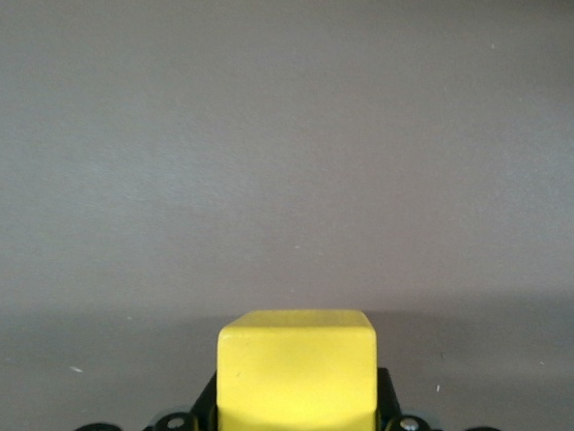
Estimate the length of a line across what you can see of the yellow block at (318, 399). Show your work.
Real span: about 4.7 cm
Edges: (217, 399), (376, 399)
Span in pixels = 376 - 217 = 159 px
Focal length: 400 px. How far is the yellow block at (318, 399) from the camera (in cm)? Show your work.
Distance from the camera = focal length * real span / span in pixels = 400 * 4.7 / 159 = 11.8 cm
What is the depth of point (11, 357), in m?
0.225
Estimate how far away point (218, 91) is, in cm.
21.5
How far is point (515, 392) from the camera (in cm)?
20.7
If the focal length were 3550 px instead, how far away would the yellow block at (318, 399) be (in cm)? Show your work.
Distance from the camera = focal length * real span / span in pixels = 3550 * 4.7 / 159 = 104.9 cm
